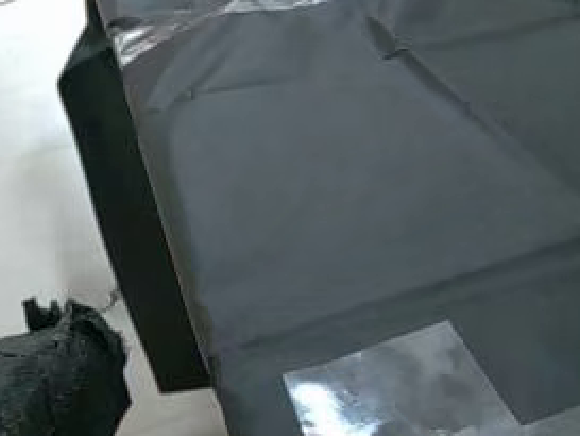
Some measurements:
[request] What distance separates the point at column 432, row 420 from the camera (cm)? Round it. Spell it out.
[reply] Twenty-three centimetres.
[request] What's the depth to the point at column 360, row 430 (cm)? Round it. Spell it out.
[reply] Twenty-three centimetres.
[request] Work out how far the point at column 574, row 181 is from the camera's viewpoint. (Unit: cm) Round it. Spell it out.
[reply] Thirty-two centimetres.
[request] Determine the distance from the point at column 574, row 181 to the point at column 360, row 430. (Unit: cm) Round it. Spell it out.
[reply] Fourteen centimetres.
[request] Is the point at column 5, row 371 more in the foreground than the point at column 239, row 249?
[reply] Yes.
